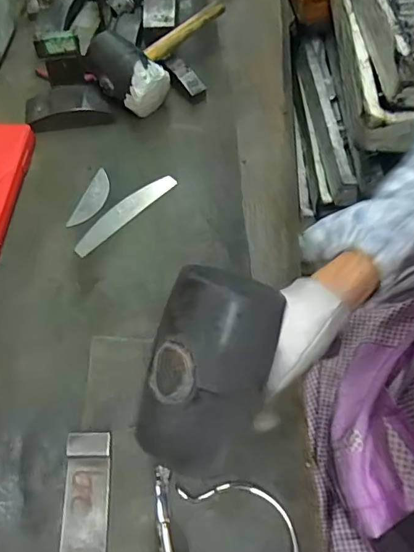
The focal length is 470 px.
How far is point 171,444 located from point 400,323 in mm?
346

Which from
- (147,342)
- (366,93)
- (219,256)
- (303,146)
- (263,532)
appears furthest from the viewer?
(303,146)

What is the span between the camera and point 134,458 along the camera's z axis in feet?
1.48

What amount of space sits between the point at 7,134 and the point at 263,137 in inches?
13.81

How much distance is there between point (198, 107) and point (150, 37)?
170 mm

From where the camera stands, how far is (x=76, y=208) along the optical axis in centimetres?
59.0

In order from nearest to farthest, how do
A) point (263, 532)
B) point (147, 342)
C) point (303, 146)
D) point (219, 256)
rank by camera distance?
1. point (263, 532)
2. point (147, 342)
3. point (219, 256)
4. point (303, 146)

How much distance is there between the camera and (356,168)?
3.503 ft

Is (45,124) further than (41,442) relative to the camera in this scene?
Yes

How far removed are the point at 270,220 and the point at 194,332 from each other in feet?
1.16

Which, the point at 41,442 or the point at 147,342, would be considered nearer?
the point at 41,442

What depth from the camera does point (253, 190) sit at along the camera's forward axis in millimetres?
612

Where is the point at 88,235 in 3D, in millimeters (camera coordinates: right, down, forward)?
(-145, -50, 565)

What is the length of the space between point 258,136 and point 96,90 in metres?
0.24

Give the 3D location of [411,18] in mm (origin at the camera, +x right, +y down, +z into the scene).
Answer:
(360, -459, 860)

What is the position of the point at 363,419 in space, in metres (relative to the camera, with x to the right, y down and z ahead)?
(0.144, 0.132, 0.476)

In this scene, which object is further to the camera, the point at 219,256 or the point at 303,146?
the point at 303,146

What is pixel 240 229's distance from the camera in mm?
586

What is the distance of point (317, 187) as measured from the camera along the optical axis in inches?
47.76

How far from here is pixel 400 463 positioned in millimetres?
411

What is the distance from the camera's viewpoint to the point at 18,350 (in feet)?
1.63

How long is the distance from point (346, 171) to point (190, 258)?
65.8cm

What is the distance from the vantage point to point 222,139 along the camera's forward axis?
64.9 cm
